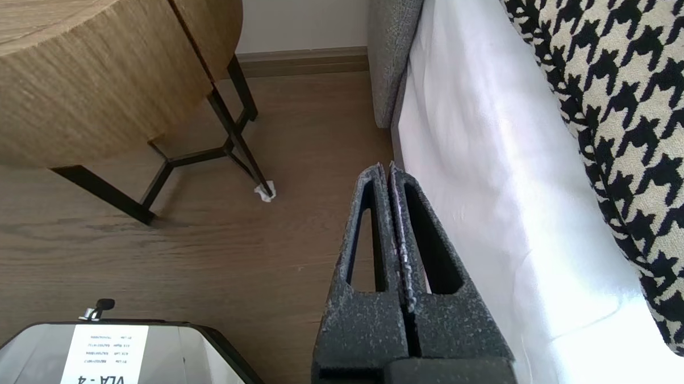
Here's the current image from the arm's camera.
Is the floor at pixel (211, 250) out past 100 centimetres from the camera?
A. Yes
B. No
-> B
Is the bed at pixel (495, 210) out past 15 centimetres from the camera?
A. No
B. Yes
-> B
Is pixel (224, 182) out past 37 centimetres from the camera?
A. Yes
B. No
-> A
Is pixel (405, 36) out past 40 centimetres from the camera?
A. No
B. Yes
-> B
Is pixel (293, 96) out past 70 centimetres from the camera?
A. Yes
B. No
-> A
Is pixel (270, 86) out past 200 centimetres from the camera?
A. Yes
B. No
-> B
